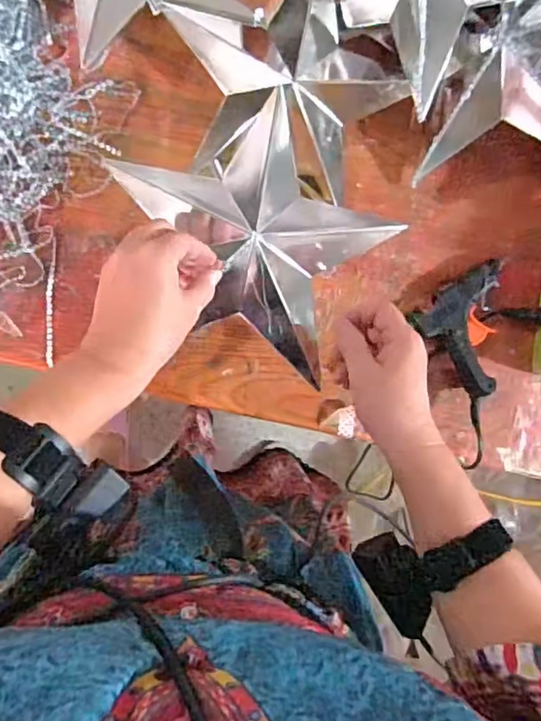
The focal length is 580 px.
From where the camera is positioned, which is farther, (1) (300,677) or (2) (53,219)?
(2) (53,219)

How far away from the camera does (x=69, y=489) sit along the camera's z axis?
0.376 metres

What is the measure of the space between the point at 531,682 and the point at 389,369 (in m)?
0.209

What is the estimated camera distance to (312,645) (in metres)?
0.252

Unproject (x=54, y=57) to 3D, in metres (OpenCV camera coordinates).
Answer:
(-0.204, -0.286, 0.535)

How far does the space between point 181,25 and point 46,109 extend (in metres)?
0.146

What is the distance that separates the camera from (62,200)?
532 millimetres

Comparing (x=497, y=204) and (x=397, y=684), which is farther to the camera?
(x=497, y=204)

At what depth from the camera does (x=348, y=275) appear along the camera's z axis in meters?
0.572

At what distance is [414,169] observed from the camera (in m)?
0.575

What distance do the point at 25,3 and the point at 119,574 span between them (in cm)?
49.6

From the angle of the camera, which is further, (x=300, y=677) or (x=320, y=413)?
(x=320, y=413)

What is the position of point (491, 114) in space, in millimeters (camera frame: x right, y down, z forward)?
(206, -231, 535)

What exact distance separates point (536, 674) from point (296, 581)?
156 mm

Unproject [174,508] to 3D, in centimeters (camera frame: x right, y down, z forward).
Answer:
(-7.5, 11.4, 45.1)

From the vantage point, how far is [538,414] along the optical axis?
598 mm

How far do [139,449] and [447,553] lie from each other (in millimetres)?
910

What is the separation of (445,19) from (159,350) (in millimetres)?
383

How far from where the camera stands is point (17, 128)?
51.2 cm

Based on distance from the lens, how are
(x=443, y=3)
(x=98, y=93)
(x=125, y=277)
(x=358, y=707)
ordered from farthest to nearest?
(x=98, y=93), (x=443, y=3), (x=125, y=277), (x=358, y=707)

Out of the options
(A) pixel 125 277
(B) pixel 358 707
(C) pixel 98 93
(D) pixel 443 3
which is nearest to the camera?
(B) pixel 358 707

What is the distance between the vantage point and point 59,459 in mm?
358

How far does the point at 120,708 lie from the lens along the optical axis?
213 mm
